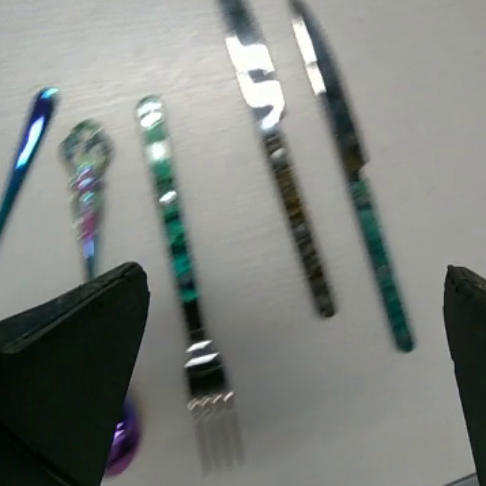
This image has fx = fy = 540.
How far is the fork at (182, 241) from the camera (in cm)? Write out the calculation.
True size: about 22.4 cm
Opposite edges: (156, 96), (223, 468)
Apparent size = sqrt((223 - 156)^2 + (468 - 96)^2) = 378 px
Depth = focal length * true size / apparent size = 540 * 22.4 / 378 = 32.0 cm
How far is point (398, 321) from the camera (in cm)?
34.3
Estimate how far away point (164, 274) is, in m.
0.309
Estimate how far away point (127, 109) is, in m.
0.298
